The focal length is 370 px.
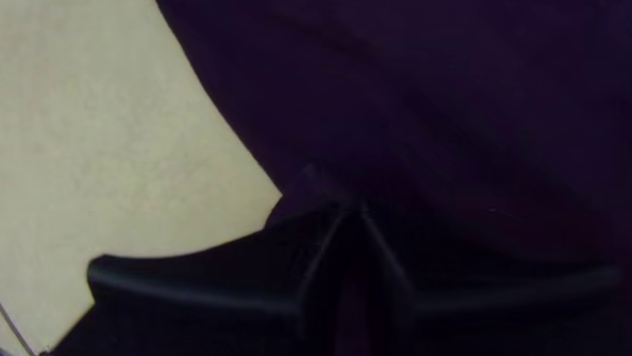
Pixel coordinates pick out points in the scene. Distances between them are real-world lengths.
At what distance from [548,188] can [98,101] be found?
0.214 metres

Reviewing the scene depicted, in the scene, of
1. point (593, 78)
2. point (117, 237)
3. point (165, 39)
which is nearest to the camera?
point (593, 78)

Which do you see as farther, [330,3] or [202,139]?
[202,139]

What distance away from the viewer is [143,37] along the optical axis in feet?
0.509

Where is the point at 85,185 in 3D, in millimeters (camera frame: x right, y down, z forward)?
(-130, 10, 177)

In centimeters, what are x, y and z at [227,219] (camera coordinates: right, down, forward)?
(-3.9, 1.9, 15.8)

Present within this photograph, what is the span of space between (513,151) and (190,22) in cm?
14.2

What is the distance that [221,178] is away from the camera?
0.155 meters

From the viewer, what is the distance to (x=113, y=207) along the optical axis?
174 mm

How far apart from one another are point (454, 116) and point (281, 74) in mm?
67

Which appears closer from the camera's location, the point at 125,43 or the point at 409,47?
the point at 409,47

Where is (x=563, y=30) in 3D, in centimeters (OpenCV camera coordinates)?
(9.7, -5.4, 11.0)

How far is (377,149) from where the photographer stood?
0.132m

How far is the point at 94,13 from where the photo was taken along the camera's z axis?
16.1 cm

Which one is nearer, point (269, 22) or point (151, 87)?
point (269, 22)

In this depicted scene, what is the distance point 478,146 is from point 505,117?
0.015 metres

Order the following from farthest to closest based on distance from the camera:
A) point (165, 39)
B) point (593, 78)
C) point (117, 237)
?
point (117, 237) → point (165, 39) → point (593, 78)

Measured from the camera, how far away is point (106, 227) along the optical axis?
177mm

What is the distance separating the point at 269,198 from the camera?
150 millimetres

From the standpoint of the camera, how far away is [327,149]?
135 mm

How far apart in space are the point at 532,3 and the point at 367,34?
68 mm

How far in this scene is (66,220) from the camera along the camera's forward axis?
0.612ft

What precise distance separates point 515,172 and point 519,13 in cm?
6.2
